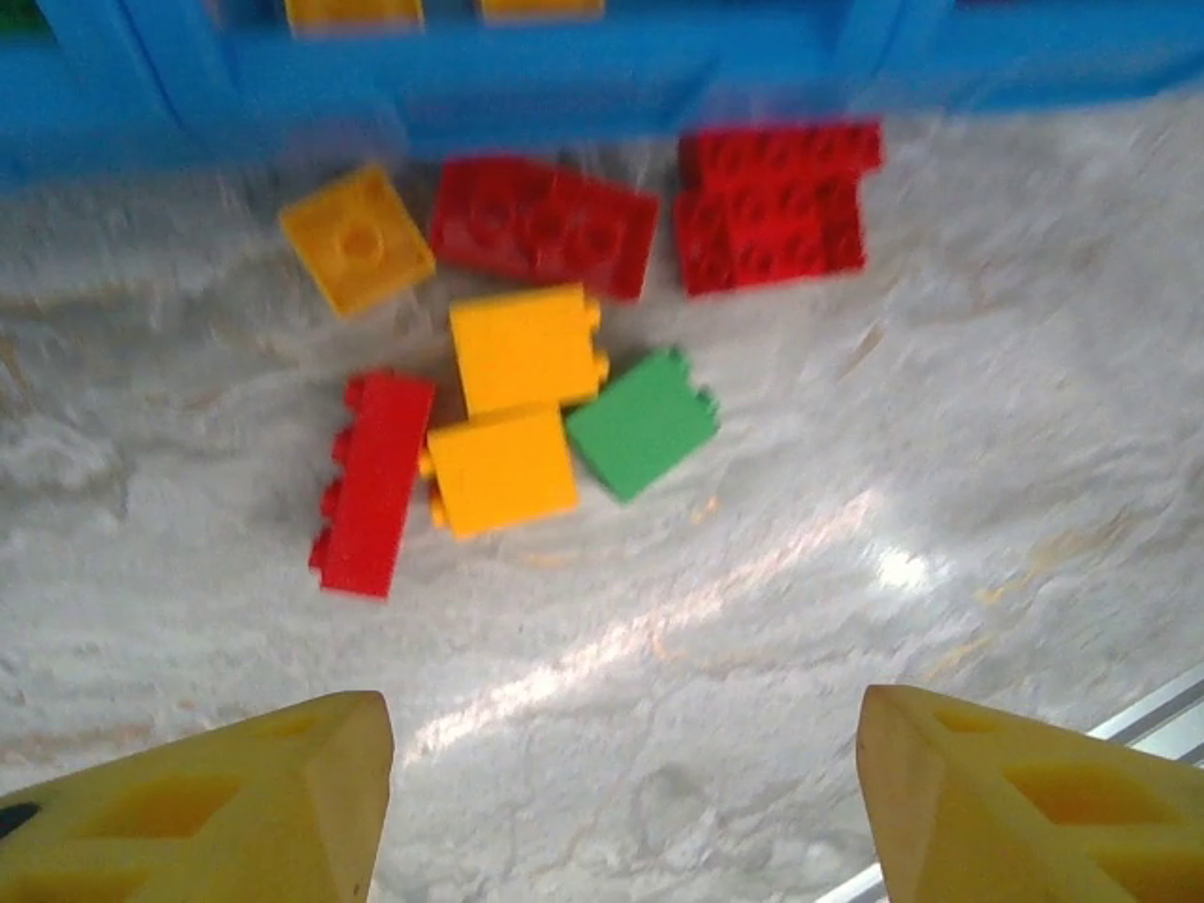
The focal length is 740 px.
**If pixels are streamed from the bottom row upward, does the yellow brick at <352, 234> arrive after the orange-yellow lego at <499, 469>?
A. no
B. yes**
B

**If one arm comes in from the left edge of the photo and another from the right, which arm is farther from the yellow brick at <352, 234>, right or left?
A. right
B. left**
A

